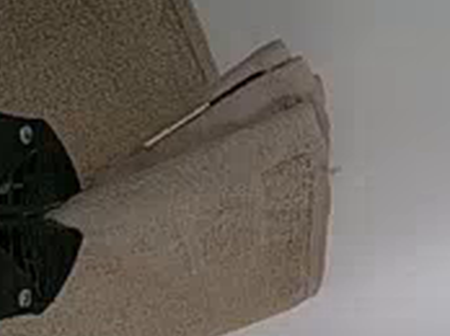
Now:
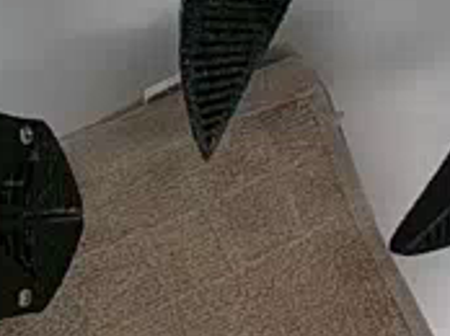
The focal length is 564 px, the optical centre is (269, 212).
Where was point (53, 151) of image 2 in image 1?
on the gripper
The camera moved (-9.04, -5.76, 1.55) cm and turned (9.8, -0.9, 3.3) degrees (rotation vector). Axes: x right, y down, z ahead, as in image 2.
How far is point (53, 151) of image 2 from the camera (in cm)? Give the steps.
In image 1: it moves with the camera, so can't triangulate
Estimated depth ≈ 18.0 cm
